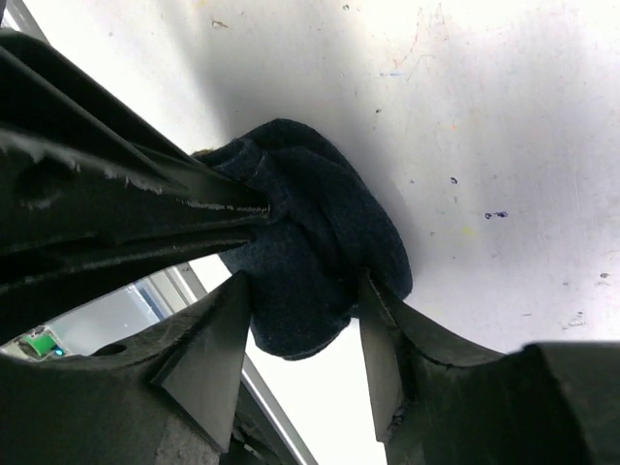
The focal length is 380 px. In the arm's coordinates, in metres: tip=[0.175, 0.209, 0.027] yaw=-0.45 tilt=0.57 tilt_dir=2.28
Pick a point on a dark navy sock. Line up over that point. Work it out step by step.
Dark navy sock: at (327, 232)
Spot straight below the gripper: (304, 277)
Error right in the image: about 0.008 m
Error up in the image: about 0.023 m
Image right, in the arm's axes = (cos(yaw), sin(yaw)) = (cos(-0.45), sin(-0.45)) = (0.900, -0.435)
Image up, in the arm's axes = (-sin(yaw), cos(yaw)) = (0.435, 0.900)
Move = error right * image right + error up * image up = 0.008 * (0.900, -0.435) + 0.023 * (0.435, 0.900) = (0.017, 0.017) m
Target = tip + move = (0.175, 0.209) + (0.017, 0.017) = (0.192, 0.226) m
Distance to move = sqrt(0.017^2 + 0.017^2) = 0.024 m
Lined up before the move (within 0.02 m)? 0.024 >= 0.02, so no
